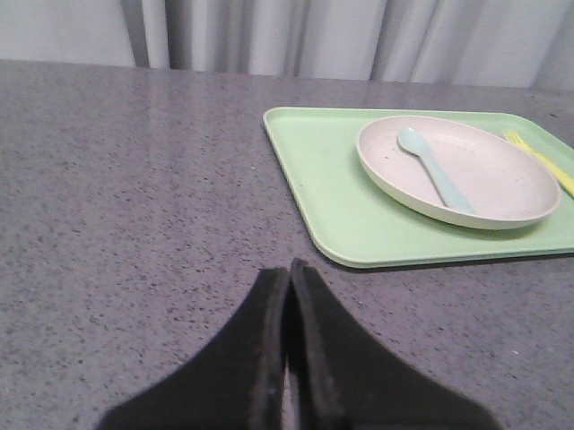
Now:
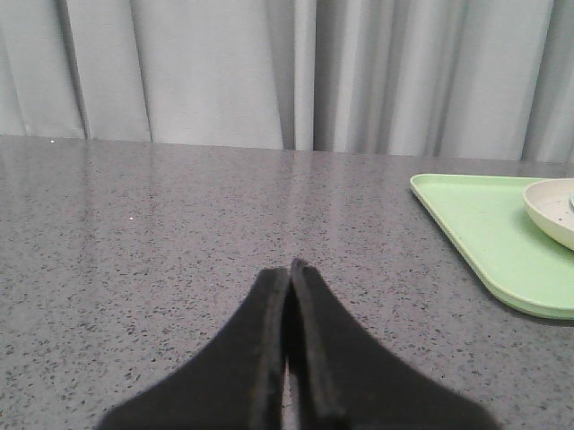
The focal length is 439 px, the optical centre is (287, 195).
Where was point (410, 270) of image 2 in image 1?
[254, 226]
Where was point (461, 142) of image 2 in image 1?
[318, 61]
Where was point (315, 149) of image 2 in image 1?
[172, 65]
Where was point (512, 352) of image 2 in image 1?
hidden
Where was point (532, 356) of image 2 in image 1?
hidden
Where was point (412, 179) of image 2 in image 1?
[265, 115]
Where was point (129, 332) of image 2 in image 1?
out of view
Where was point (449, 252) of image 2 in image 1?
[291, 201]
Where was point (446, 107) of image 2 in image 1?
[304, 23]
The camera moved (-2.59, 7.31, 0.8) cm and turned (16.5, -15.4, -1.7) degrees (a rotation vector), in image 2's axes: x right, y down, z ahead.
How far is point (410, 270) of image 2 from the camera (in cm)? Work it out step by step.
Same point in image 1: (254, 226)
Lens distortion: small
Without the rotation = (254, 226) rotated by (-16.5, 15.4, 1.7) degrees = (373, 363)
Shift in y = 363 - 270 = 93 px
Pixels from centre = 363 - 195 = 168 px
Depth = (focal length · move down - pixels from centre · move ahead) / shift = (439 · 7.31 - 168 · 0.8) / 93 = (3209.09 - 134.4) / 93 = 3074.69 / 93 = 33.1 cm
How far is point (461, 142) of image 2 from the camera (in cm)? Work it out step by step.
Same point in image 1: (318, 61)
Lens distortion: small
Without the rotation = (318, 61) rotated by (-16.5, 15.4, 1.7) degrees = (441, 191)
Shift in y = 191 - 142 = 49 px
Pixels from centre = 191 - 195 = -4 px
Depth = (focal length · move down - pixels from centre · move ahead) / shift = (439 · 7.31 - (-4) · 0.8) / 49 = (3209.09 - (-3.2)) / 49 = 3212.29 / 49 = 65.6 cm
